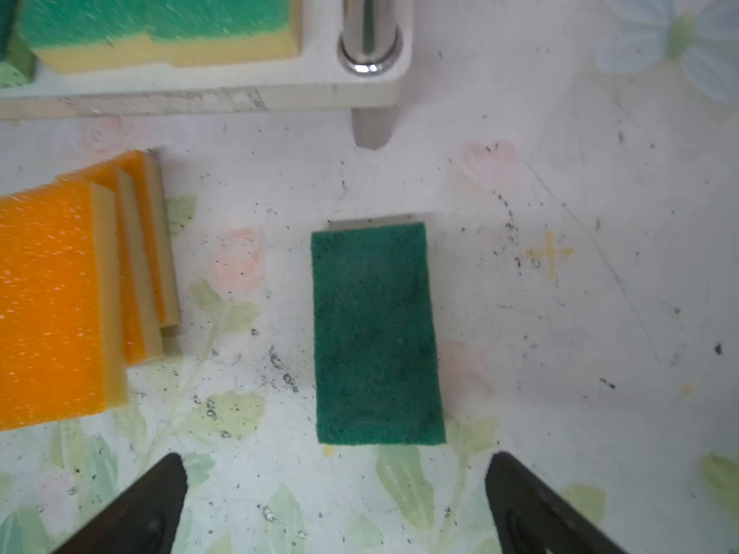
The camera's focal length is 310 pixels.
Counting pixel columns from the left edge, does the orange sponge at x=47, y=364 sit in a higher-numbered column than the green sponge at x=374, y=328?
no
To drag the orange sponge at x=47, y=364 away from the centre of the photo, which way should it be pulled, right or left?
left
